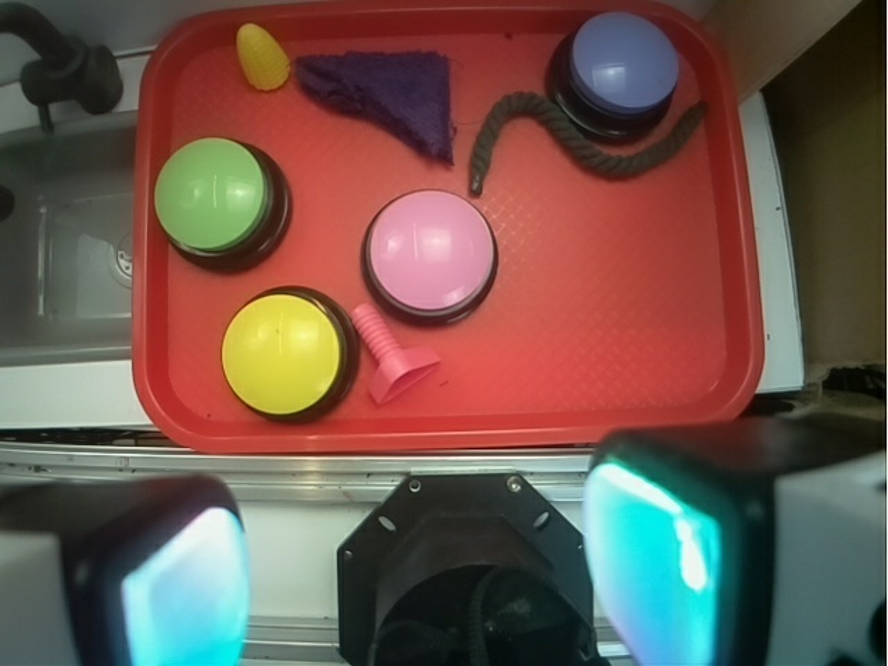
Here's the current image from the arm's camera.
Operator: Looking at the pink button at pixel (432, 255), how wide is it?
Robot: Close to 8.1 centimetres.
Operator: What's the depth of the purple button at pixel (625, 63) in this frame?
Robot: That's 27.4 centimetres.
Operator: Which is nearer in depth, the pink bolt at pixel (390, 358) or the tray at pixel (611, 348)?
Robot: Should be the pink bolt.
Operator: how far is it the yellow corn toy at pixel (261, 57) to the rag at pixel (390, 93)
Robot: I'd say 8.8 centimetres.
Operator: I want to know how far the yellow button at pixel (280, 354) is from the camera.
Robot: The camera is 26.4 centimetres from the yellow button at pixel (280, 354).
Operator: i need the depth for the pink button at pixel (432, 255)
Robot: Around 27.6 centimetres.
